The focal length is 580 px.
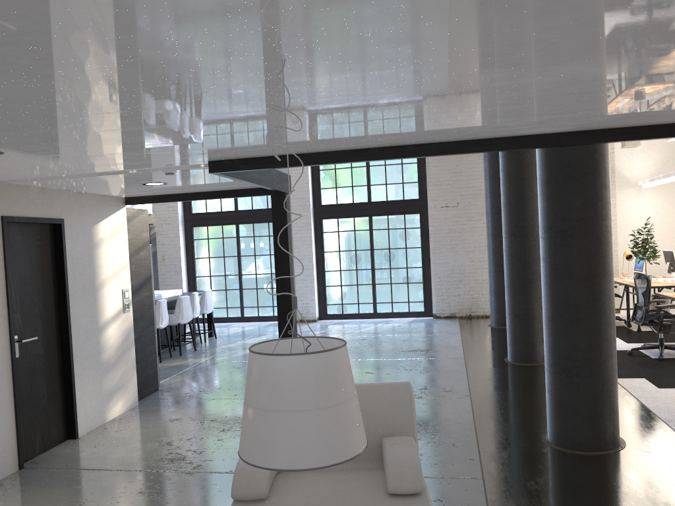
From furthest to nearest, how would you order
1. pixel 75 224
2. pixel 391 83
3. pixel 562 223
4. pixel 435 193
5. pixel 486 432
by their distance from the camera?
pixel 435 193 > pixel 75 224 > pixel 486 432 > pixel 562 223 > pixel 391 83

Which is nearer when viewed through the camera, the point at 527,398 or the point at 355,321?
the point at 527,398

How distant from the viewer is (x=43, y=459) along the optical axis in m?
4.85

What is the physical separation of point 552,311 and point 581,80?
247 cm

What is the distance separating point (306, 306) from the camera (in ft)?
41.3

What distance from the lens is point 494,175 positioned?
410 inches

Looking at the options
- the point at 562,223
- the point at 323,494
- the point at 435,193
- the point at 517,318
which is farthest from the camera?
the point at 435,193

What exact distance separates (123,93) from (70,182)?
293 centimetres

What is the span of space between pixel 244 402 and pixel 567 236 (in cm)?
326

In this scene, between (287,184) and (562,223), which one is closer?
(562,223)

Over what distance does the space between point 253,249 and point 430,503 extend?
10613 mm

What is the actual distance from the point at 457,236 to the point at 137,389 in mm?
7459

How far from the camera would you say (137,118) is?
8.78 feet

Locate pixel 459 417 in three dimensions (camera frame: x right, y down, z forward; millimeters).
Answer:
(1130, 1437, 5402)

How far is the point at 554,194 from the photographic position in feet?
14.5

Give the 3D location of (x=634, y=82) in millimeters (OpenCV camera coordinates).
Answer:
(1262, -763, 2484)

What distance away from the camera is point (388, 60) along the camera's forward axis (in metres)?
2.00

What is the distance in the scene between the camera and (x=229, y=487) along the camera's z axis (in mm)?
4082

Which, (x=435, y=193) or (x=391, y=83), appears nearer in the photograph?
(x=391, y=83)

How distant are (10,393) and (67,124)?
284cm

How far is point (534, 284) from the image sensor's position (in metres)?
7.39

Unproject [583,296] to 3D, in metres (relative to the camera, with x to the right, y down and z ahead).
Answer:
(1.83, 0.26, 4.35)

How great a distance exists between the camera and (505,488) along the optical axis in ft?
12.6
